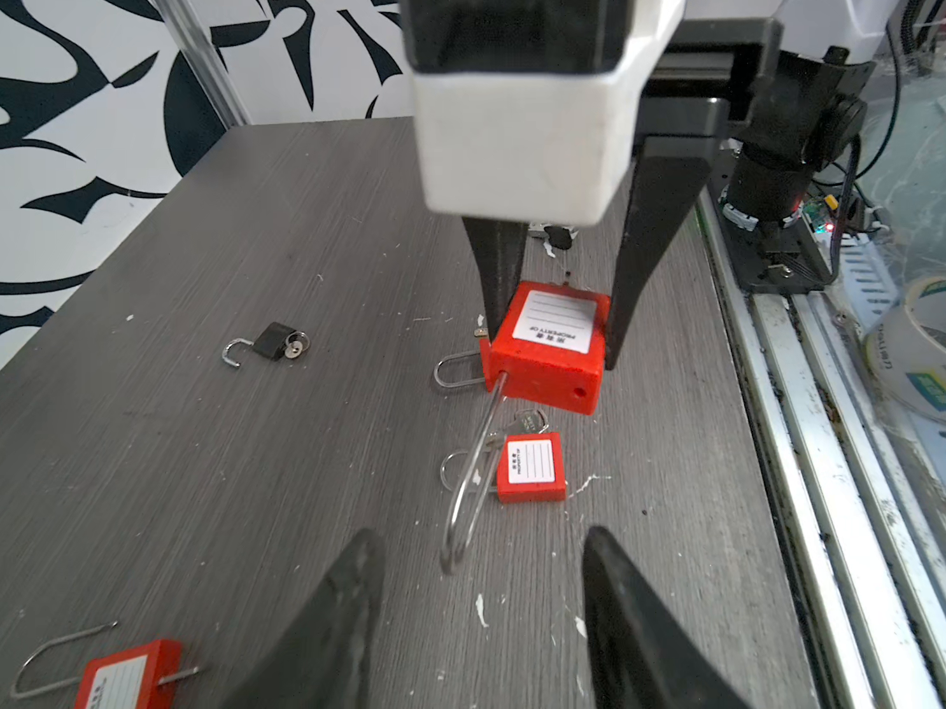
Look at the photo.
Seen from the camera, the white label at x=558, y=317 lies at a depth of 16.0 cm.
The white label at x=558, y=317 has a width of 2.7 cm.
